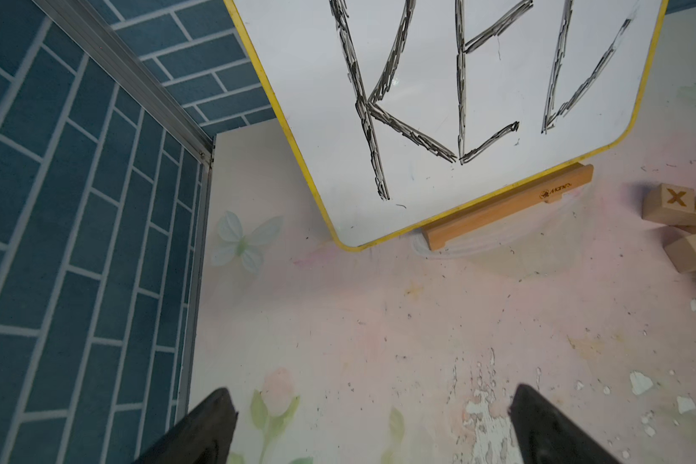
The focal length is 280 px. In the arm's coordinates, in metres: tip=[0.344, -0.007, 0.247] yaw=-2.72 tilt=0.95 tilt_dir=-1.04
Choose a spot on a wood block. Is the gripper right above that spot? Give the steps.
Wood block: pixel (669, 204)
Going straight down, the gripper lands at: (404, 384)
Gap right in the picture ≈ 0.296 m
Gap up in the picture ≈ 0.162 m
Picture right, in the arm's axes = (cos(yaw), sin(yaw)) = (cos(-2.72), sin(-2.72)) = (-0.912, -0.409)
Picture up, in the arm's axes = (-sin(yaw), cos(yaw)) = (0.409, -0.912)
Move = gap right * picture right + gap up * picture up = 0.296 * (-0.912, -0.409) + 0.162 * (0.409, -0.912) = (-0.204, -0.269) m
Goal = tip + move = (0.344, -0.007) + (-0.204, -0.269) = (0.140, -0.276) m
Length of the move = sqrt((-0.204)^2 + (-0.269)^2) = 0.338 m
Lined up (within 0.02 m)? 0.338 >= 0.02, so no
